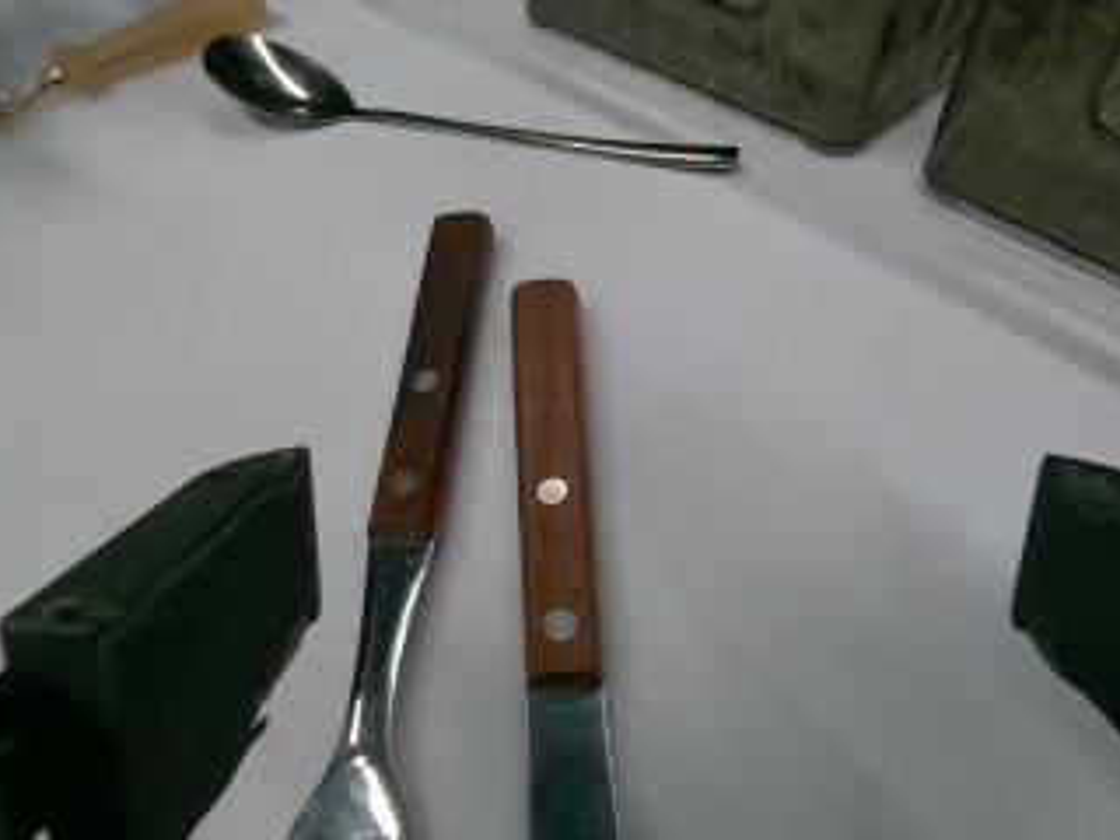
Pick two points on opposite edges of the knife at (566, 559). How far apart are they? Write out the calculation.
Physical size ≈ 1.3 cm
Opposite edges: (524, 561), (594, 558)
Size in pixels = √((594 - 524)² + (561 - 558)²) = 70 px
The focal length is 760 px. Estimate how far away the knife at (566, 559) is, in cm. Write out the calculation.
Depth = focal length × physical size / size in pixels = 760 × 1.3 / 70 = 14.1 cm
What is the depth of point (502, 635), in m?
0.14
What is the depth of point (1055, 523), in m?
0.08
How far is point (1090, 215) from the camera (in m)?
0.18
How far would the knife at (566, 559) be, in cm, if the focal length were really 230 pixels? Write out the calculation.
Depth = focal length × physical size / size in pixels = 230 × 1.3 / 70 = 4.3 cm
